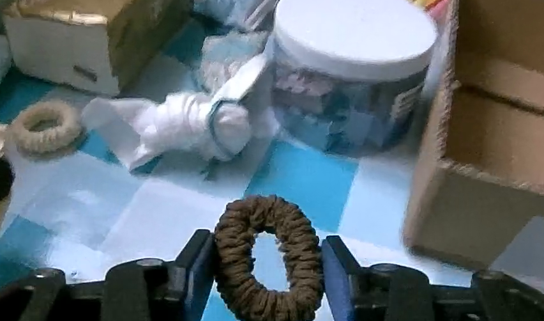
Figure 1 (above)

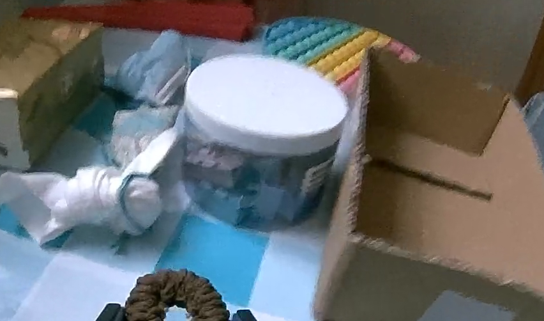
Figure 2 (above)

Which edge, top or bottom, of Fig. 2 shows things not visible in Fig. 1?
top
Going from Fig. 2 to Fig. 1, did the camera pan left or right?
left
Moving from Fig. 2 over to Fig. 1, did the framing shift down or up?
down
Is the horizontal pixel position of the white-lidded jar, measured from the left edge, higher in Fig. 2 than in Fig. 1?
no
